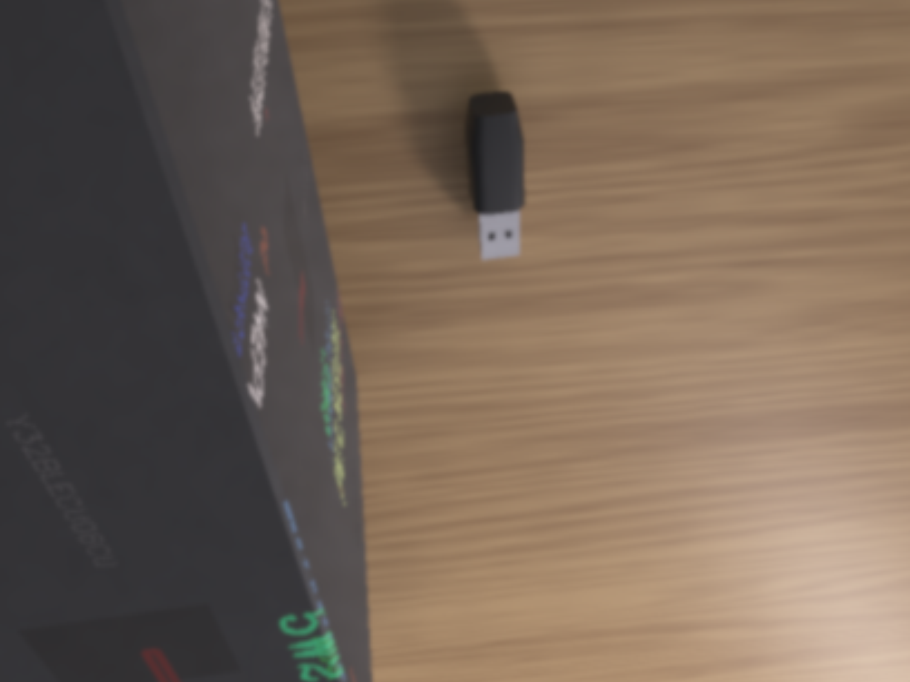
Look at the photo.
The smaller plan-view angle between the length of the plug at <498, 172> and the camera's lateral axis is 86°.
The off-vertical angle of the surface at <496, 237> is 90°.
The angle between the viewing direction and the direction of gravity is 41°.
